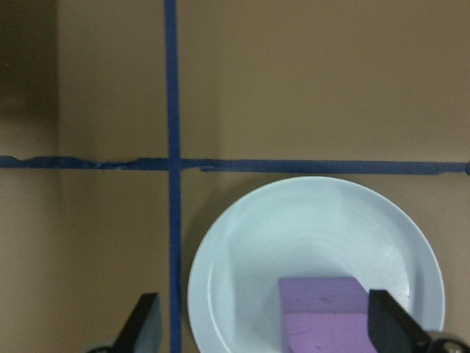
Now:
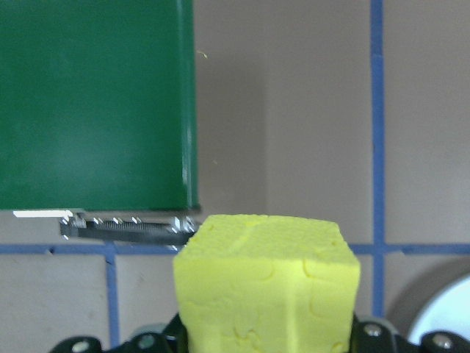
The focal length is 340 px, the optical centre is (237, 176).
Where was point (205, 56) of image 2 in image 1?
out of view
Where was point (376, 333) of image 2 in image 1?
on the gripper
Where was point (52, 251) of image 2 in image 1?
out of view
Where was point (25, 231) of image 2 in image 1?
out of view
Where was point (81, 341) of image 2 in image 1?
on the gripper
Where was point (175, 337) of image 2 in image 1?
on the gripper
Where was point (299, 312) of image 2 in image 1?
out of view
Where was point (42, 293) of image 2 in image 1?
out of view
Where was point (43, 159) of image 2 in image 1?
out of view
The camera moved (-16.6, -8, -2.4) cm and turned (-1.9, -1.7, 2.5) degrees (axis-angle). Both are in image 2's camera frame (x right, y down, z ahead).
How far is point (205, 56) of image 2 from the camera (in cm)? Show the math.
Match in image 1: out of view, so can't triangulate
Depth ≈ 29.5 cm
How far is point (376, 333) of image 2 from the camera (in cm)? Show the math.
Match in image 1: it moves with the camera, so can't triangulate
Depth ≈ 11.0 cm
